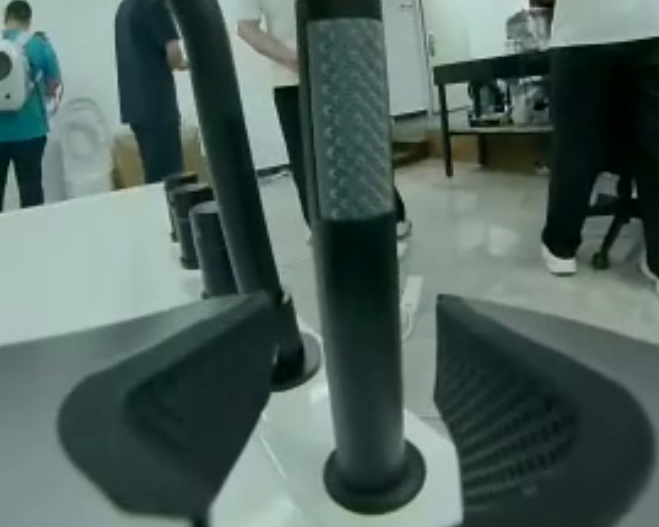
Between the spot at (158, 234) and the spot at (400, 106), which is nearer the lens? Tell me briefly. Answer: The spot at (158, 234), I think.
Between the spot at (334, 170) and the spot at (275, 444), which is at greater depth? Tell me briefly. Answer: It's the spot at (275, 444).
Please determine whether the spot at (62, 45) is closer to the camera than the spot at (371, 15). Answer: no
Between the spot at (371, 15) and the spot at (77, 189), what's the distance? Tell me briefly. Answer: I'd say 2852 millimetres.
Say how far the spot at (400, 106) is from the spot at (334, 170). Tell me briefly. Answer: Roughly 4710 millimetres.
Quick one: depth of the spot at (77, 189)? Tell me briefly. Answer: 2309 millimetres, roughly.
